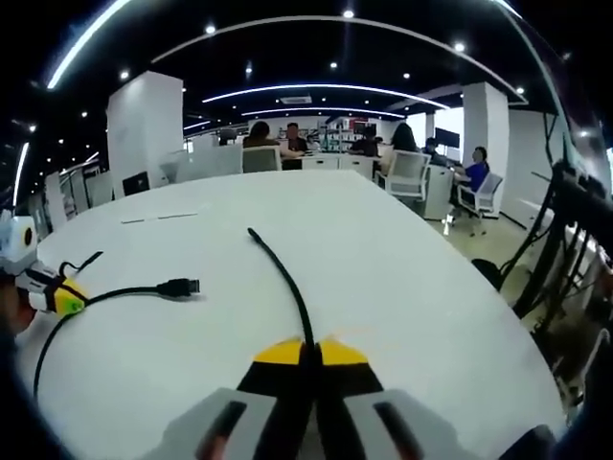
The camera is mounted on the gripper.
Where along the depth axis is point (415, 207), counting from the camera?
244 cm
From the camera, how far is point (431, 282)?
18 cm
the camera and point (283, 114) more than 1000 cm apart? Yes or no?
no
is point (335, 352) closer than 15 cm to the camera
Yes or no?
yes
